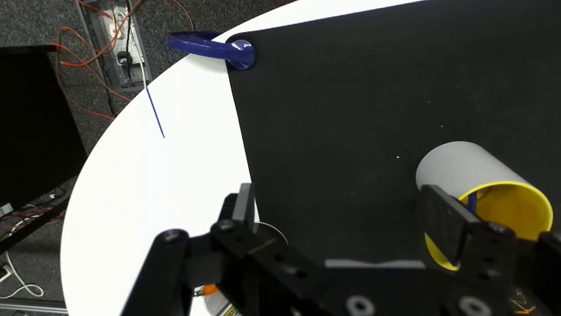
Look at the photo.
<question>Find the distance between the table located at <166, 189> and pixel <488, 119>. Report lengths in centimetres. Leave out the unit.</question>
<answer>39.9</answer>
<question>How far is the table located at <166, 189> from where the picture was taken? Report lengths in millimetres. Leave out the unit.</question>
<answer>421</answer>
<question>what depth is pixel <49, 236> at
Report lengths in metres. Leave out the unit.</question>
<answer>1.622</answer>
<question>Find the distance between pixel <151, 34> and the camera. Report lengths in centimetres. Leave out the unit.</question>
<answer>111.5</answer>
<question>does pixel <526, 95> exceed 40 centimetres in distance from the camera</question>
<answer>No.</answer>
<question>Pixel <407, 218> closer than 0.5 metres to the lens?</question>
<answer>Yes.</answer>
